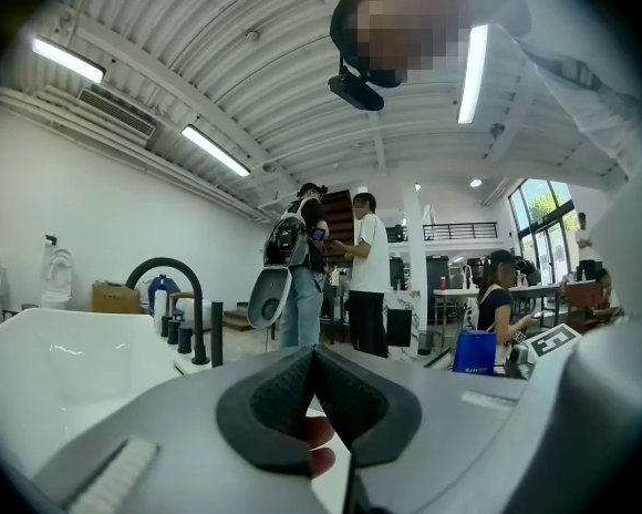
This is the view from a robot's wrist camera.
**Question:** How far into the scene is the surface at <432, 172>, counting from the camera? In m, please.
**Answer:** 2.236 m or so.

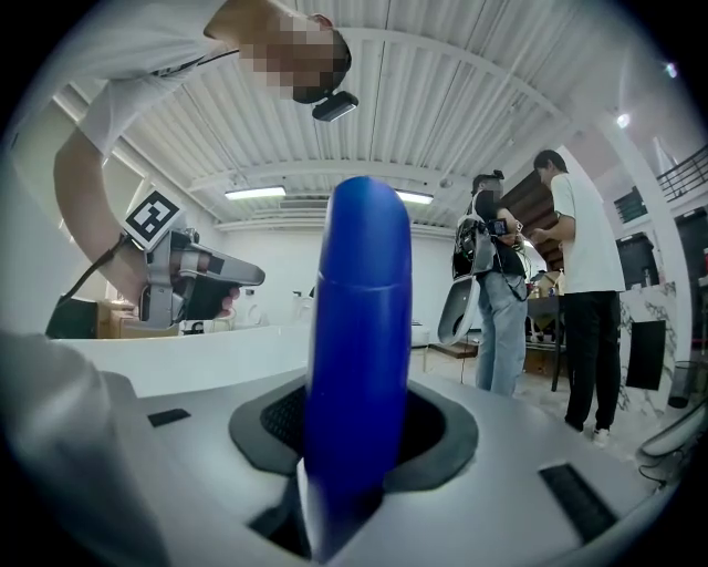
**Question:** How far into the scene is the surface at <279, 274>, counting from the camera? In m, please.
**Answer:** 3.462 m or so.

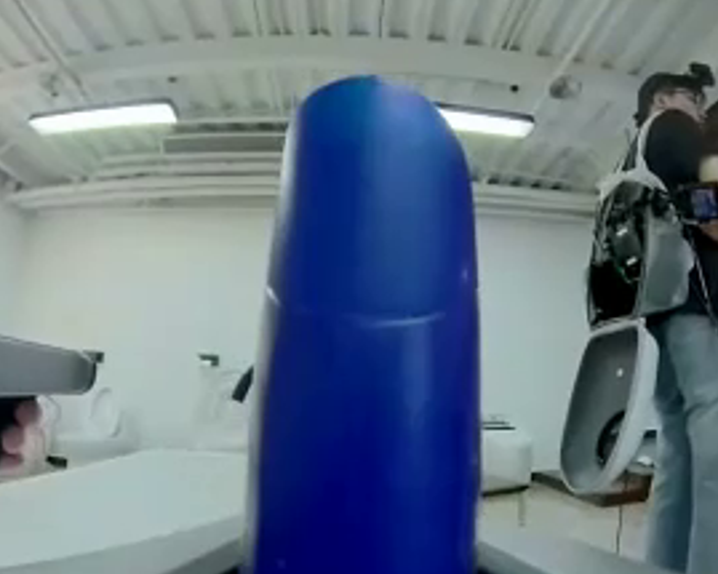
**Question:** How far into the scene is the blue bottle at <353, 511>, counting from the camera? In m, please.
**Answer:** 0.059 m or so.

